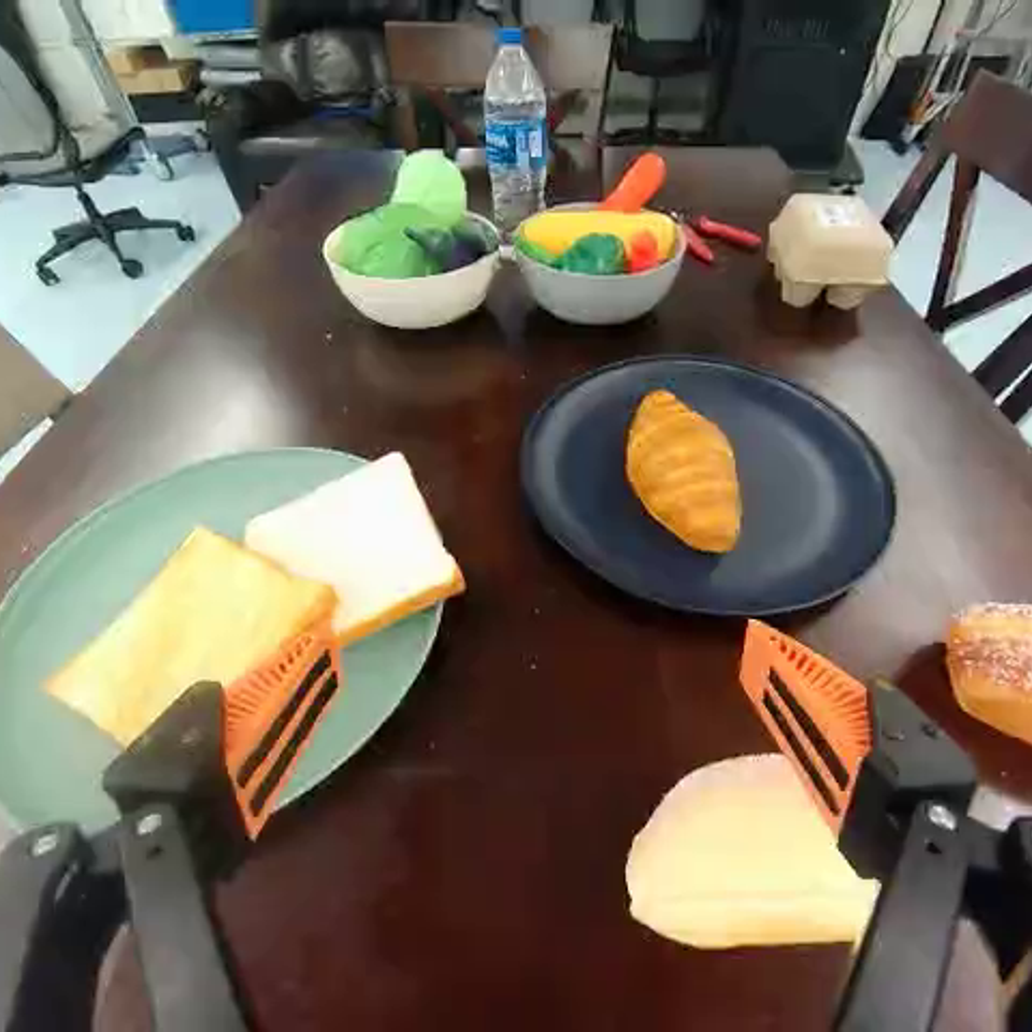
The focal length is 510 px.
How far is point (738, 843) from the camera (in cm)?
17.7
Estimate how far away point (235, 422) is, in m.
0.424
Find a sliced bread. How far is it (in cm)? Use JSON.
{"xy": [349, 538], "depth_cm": 30.2}
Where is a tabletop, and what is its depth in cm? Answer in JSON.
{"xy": [521, 863], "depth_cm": 22.6}
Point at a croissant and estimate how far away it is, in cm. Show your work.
Pixel: (689, 469)
Endpoints: (629, 429), (741, 516)
Apparent size = √((741 - 629)² + (516 - 429)²) = 142 px
Real size ≈ 9.9 cm
Distance = focal length × real size / apparent size = 510 × 9.9 / 142 = 35.6 cm
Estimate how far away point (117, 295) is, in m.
2.111
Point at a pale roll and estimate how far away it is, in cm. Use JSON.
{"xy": [749, 865], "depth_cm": 17.2}
